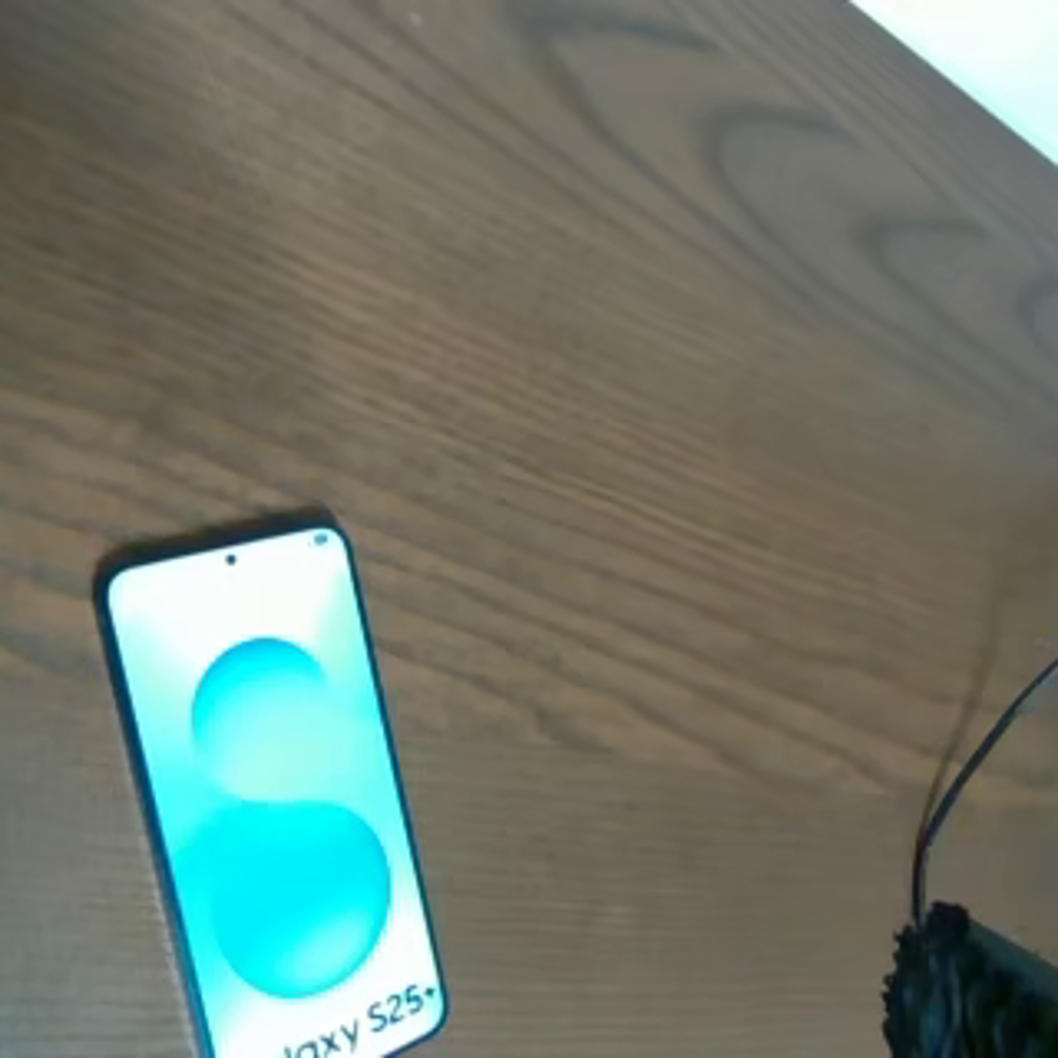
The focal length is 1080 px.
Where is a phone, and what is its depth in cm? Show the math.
Position in the image: (236, 626)
Edge pixels: (153, 845), (401, 790)
Apparent size = √((401 − 153)² + (845 − 790)²) = 254 px
Physical size ≈ 7.4 cm
Depth = focal length × physical size ÷ apparent size = 1080 × 7.4 ÷ 254 = 31.5 cm
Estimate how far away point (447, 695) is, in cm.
34.1
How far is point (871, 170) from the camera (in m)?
0.48
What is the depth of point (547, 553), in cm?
36.6
